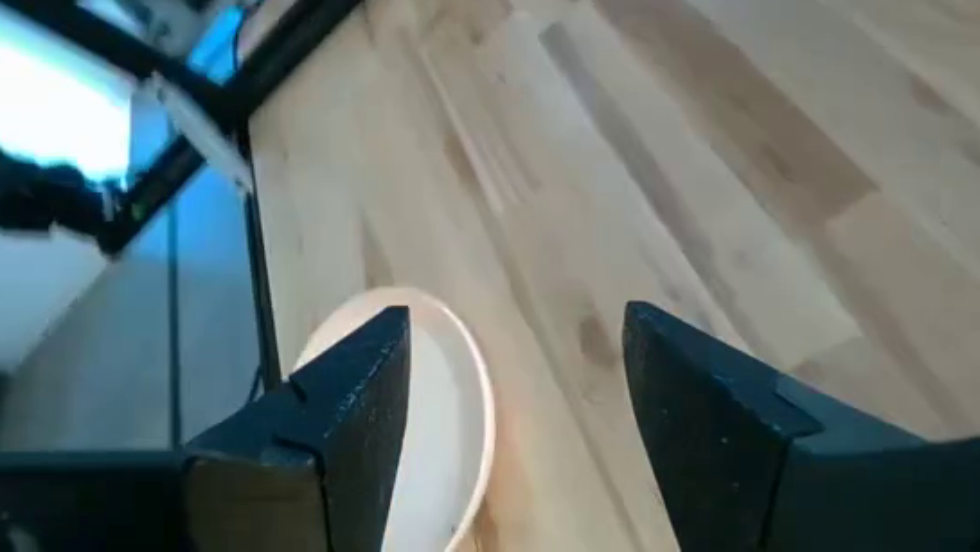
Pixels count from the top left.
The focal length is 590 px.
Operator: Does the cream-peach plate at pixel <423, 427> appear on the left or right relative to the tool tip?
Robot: left
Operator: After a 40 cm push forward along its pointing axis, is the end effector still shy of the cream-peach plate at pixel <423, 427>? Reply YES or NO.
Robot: NO
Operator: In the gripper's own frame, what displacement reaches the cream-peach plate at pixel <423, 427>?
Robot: left 3.6 cm, down 18.8 cm, forward 20.3 cm
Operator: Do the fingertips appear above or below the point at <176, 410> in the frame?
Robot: above
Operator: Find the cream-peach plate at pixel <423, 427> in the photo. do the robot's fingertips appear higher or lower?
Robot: higher
